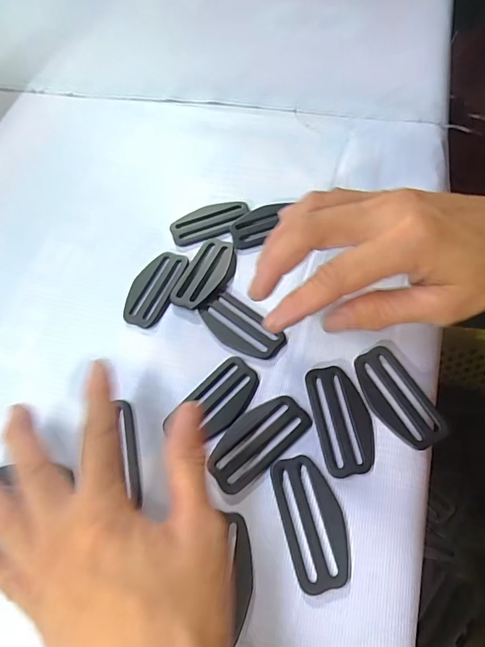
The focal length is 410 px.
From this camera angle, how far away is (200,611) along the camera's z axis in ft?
0.469

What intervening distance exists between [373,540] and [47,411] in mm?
188

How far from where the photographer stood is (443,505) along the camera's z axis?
0.347 metres

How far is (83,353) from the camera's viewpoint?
0.254m

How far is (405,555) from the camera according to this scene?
192mm

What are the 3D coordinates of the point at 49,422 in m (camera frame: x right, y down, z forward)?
(-0.111, 0.056, 0.235)

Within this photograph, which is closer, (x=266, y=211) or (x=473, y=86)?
(x=266, y=211)

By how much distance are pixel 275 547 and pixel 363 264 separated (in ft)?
0.454

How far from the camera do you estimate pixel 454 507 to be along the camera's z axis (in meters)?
0.345

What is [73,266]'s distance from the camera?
0.290 m

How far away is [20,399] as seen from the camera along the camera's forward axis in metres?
0.243

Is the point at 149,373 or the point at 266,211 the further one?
the point at 266,211

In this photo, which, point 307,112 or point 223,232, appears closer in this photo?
point 223,232

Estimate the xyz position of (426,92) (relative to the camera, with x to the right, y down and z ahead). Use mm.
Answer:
(158, -199, 352)

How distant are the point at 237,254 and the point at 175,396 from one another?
0.352 feet

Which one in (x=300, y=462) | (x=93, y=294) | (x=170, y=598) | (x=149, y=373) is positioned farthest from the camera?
(x=93, y=294)

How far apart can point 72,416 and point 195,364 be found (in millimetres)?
76

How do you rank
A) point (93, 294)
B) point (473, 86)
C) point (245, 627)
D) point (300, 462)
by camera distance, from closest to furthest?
1. point (245, 627)
2. point (300, 462)
3. point (93, 294)
4. point (473, 86)

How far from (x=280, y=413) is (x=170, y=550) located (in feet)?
0.307

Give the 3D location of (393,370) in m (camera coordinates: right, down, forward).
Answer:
(0.086, 0.027, 0.235)

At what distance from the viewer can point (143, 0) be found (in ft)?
1.589

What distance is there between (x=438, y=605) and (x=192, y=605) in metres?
0.269

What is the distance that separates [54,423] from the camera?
0.234 meters
